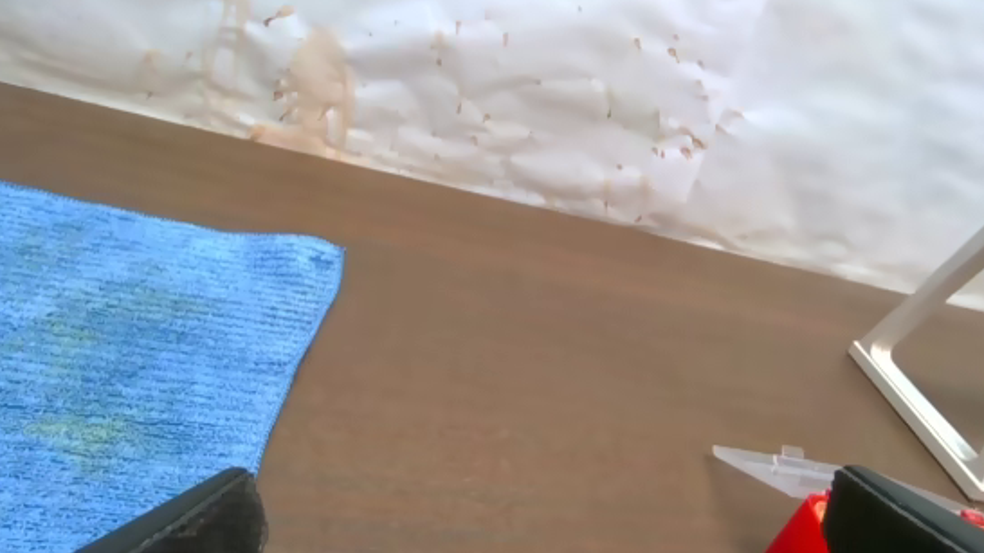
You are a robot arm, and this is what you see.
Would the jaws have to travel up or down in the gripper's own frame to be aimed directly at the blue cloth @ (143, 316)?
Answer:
down
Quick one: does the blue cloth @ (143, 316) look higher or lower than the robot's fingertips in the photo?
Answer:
higher
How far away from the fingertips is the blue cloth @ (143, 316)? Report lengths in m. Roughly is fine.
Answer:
0.32
